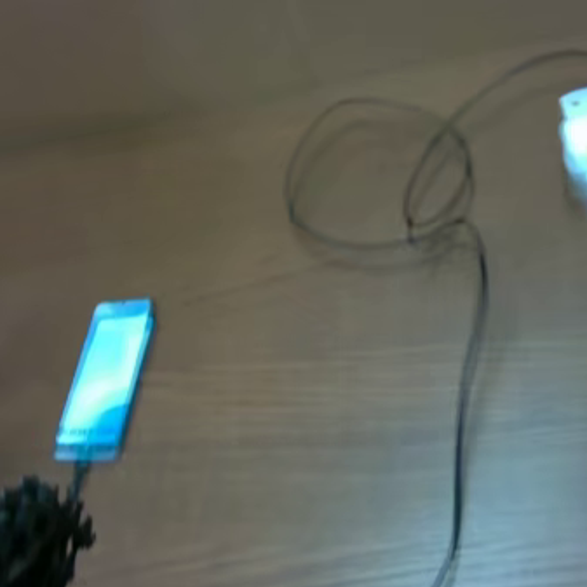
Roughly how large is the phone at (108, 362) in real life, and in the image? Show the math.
Actual size ≈ 17.1 cm
Endpoints: (83, 461), (124, 302)
Size in pixels = √((124 - 83)² + (461 - 302)²) = 164 px
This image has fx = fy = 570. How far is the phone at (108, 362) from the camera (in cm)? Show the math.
Depth = focal length × actual size / size in pixels = 570 × 17.1 / 164 = 59.4 cm
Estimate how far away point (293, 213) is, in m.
0.629
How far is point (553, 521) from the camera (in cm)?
41.3
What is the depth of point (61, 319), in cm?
64.9
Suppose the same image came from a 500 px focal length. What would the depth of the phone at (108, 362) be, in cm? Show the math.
Depth = focal length × actual size / size in pixels = 500 × 17.1 / 164 = 52.1 cm
